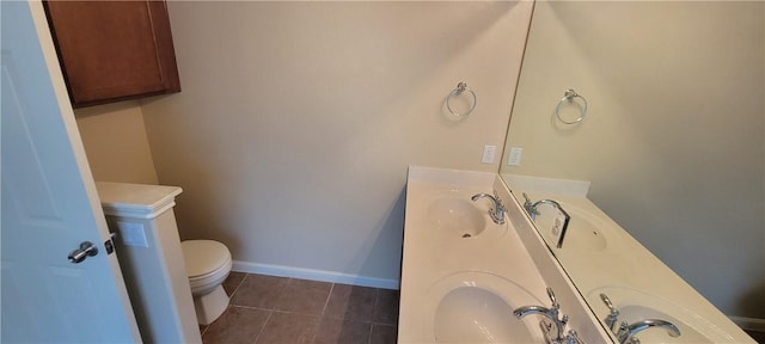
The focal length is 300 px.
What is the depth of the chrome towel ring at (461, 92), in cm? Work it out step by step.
Endpoints: (472, 89), (449, 114)
Physical size ≈ 18.5 cm
Apparent size = sqrt((472 - 449)^2 + (114 - 89)^2) = 34 px
Depth = focal length * physical size / apparent size = 300 * 18.5 / 34 = 163.2 cm
